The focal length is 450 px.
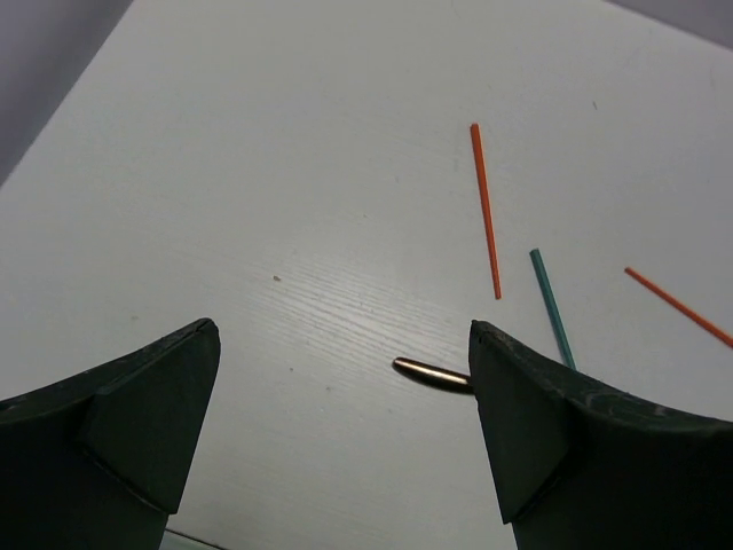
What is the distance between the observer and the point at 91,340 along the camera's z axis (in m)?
0.36

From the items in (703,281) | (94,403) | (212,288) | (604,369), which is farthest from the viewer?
(703,281)

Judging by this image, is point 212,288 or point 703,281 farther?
point 703,281

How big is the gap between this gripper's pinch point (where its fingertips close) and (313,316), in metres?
0.24

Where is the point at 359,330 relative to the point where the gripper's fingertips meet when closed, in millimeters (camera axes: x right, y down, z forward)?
(6, 28, 242)

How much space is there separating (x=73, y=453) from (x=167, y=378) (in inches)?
1.39

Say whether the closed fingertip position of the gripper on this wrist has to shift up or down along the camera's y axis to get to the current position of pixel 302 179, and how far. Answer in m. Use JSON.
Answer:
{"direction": "up", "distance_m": 0.112}

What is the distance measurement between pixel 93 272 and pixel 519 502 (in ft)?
1.26

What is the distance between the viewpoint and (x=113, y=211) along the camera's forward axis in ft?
1.29

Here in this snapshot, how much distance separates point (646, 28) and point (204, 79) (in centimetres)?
53.9

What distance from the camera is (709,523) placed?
5.1 centimetres

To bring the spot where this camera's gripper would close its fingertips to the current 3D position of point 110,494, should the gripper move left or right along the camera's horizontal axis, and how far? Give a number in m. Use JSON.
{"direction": "left", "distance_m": 0.042}

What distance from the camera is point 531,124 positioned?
19.13 inches

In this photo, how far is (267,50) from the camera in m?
0.47

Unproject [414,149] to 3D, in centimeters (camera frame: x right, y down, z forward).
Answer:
(5.7, -13.2, 45.5)

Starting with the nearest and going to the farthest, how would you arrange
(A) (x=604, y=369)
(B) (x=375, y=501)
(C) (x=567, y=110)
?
(B) (x=375, y=501) → (A) (x=604, y=369) → (C) (x=567, y=110)

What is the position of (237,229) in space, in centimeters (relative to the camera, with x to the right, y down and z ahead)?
(-10.8, -4.5, 40.5)

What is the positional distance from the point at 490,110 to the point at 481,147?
0.05 metres

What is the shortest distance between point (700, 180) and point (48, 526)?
62.1 centimetres

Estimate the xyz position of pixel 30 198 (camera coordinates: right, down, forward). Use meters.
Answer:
(-0.286, -0.070, 0.389)

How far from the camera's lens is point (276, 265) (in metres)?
0.40

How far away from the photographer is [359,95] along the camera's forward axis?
0.47 metres

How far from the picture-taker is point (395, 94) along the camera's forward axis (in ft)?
1.55

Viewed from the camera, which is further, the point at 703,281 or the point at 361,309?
the point at 703,281

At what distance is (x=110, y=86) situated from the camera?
43.2cm

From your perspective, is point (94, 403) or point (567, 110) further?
point (567, 110)

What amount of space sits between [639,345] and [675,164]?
0.22 m
